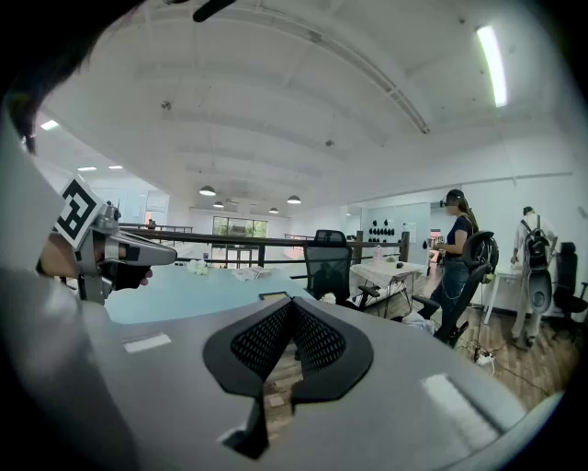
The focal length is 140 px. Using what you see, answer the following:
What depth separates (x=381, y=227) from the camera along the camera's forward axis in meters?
4.94

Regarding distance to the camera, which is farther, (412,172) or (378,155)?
(378,155)

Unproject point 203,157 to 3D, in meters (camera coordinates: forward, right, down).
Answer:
(3.830, -3.014, -2.350)

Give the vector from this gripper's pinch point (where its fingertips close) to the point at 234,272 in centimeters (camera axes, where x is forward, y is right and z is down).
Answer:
(77.0, -39.8, 24.8)

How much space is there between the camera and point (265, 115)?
266.4cm

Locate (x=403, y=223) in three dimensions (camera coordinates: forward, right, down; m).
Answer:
(4.161, 3.882, -0.192)

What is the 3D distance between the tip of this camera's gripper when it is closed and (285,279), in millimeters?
891

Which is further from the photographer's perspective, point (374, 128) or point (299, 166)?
point (299, 166)

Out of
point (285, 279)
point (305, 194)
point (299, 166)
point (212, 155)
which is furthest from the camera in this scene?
point (305, 194)

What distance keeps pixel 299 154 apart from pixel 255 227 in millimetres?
4176

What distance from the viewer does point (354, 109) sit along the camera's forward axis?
220.7cm

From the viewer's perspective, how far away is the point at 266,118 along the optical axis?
9.020 feet

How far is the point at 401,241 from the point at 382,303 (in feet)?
4.77

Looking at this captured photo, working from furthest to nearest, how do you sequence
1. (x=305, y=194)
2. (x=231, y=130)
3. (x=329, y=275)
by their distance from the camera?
(x=305, y=194) > (x=231, y=130) > (x=329, y=275)

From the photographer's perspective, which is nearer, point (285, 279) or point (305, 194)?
point (285, 279)

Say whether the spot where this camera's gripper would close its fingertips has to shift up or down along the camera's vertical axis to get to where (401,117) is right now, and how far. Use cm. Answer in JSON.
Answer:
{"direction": "up", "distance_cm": 239.1}

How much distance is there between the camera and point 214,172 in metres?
4.64

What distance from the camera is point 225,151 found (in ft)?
12.58

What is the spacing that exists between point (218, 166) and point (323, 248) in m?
5.09

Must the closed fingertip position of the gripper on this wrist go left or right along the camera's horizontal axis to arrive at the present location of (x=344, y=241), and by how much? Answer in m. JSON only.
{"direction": "right", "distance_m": 0.526}

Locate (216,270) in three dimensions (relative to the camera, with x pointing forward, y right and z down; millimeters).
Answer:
(944, -589, 321)

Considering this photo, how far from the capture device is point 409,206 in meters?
3.96

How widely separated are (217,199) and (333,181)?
5305 millimetres

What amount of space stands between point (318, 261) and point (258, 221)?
6.01 metres

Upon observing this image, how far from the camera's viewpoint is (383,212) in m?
4.91

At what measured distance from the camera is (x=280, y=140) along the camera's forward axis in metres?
3.51

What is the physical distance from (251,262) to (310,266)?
56.1 centimetres
